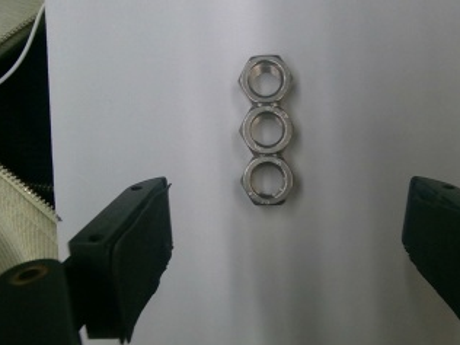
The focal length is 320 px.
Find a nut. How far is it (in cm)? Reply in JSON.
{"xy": [262, 64], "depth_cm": 13.6}
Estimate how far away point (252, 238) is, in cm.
14.3
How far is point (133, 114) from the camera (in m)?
0.147
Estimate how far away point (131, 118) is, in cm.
14.7
